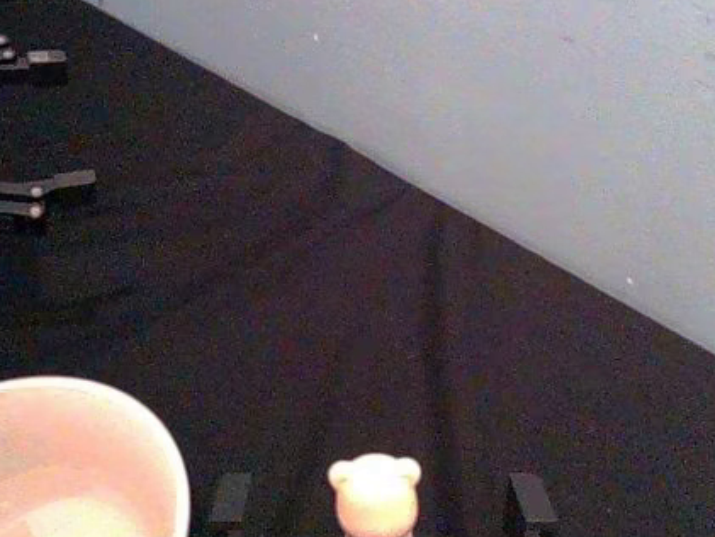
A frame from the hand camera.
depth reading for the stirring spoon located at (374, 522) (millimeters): 138
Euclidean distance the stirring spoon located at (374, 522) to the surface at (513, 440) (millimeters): 225
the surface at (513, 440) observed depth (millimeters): 346
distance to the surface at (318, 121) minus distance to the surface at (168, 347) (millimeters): 189
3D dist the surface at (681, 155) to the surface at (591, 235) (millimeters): 82
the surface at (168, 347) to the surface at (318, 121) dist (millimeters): 265
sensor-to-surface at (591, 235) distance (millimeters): 435
